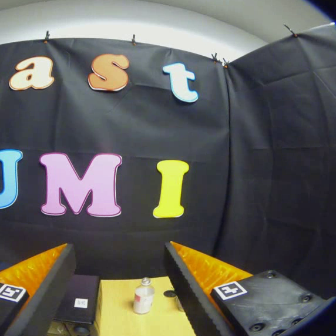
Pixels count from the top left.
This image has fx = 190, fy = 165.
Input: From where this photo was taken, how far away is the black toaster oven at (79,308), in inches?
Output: 11.0
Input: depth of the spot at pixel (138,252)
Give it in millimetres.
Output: 851
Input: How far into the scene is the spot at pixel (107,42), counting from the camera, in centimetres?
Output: 82.8
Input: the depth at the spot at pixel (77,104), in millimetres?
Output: 742
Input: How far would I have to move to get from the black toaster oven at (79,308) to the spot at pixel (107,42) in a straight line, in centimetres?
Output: 130.8
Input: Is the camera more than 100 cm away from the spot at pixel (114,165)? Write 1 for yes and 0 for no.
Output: 0
